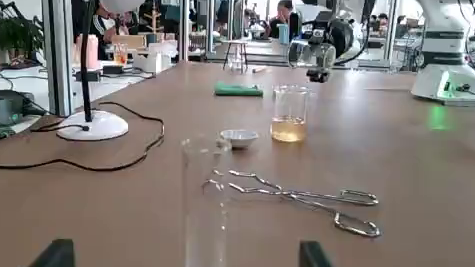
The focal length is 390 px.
How far do the arm's fingertips sit from the standing test tube at (205, 236)? Report lengths in centimetres. Answer in JSON.

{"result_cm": 1.0}

